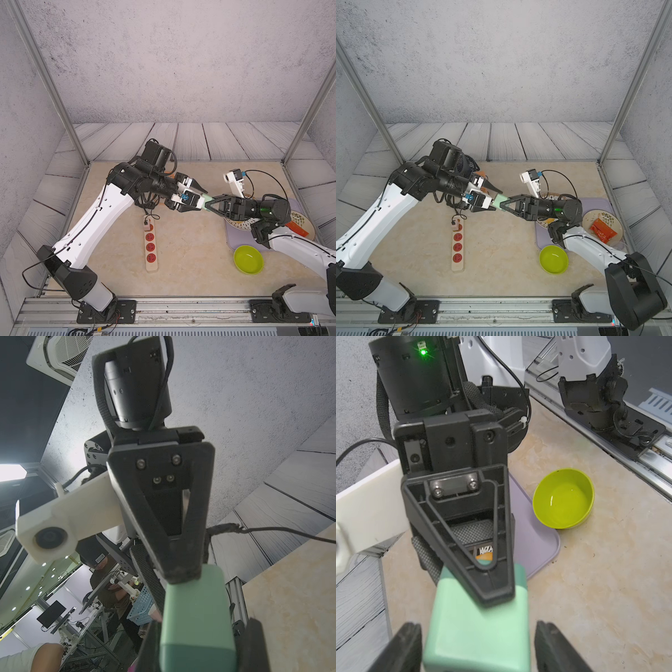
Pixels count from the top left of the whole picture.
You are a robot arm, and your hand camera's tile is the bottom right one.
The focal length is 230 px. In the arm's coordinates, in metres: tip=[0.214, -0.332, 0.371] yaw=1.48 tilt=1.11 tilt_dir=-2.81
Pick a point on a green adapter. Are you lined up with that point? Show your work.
Green adapter: pixel (475, 647)
Going straight down, the gripper lands at: (471, 629)
Offset right in the image ≈ 0.008 m
Offset up in the image ≈ -0.005 m
Image right, in the arm's axes = (cos(yaw), sin(yaw)) = (cos(1.48), sin(1.48)) = (0.091, 0.996)
Image up, in the arm's axes = (-sin(yaw), cos(yaw)) = (-0.996, 0.091)
Move = offset right · image right + offset up · image up = 0.008 · (0.091, 0.996) + (-0.005) · (-0.996, 0.091) = (0.006, 0.008) m
Goal = tip + move = (0.214, -0.332) + (0.006, 0.008) = (0.220, -0.324) m
Length of the move = √(0.006² + 0.008²) = 0.010 m
Lined up (within 0.02 m)? 0.010 < 0.02, so yes
